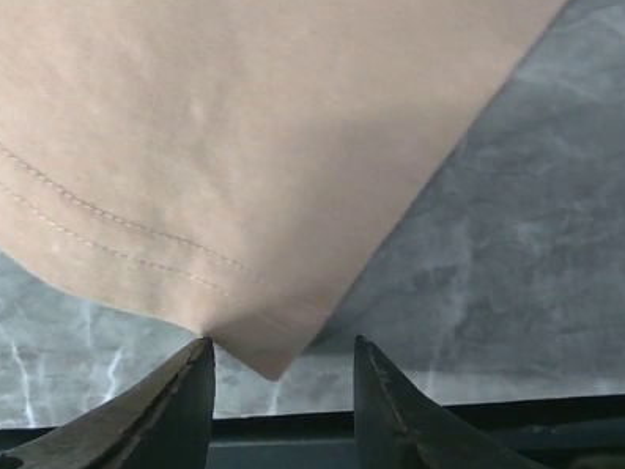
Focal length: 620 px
<question>Give me the range from the camera to point column 476, row 376.
A: 9.2cm
B: 15.0cm
C: 24.4cm
D: 39.8cm</question>
<answer>B</answer>
<question>Tell me the distance from the camera to point column 139, row 195.
A: 22.3cm
B: 4.9cm
C: 8.2cm
D: 13.5cm</question>
<answer>D</answer>
<question>Which one's further back, point column 310, row 449 or point column 328, row 76?
A: point column 328, row 76
B: point column 310, row 449</question>
<answer>B</answer>
<question>Please tell me the depth of point column 400, row 140 as seen from the camera.
A: 6.3cm
B: 3.3cm
C: 23.6cm
D: 12.2cm</question>
<answer>D</answer>
<question>does the camera sit more than 19cm from point column 183, row 463
A: No
B: Yes</question>
<answer>A</answer>
<question>Determine whether point column 556, row 439 is located at a distance greater than 11cm from the camera.
A: No
B: Yes</question>
<answer>B</answer>
<question>Length of the straight line joining point column 310, row 449 and point column 183, row 463?
A: 13.4cm
B: 6.3cm
C: 59.8cm
D: 28.3cm</question>
<answer>B</answer>
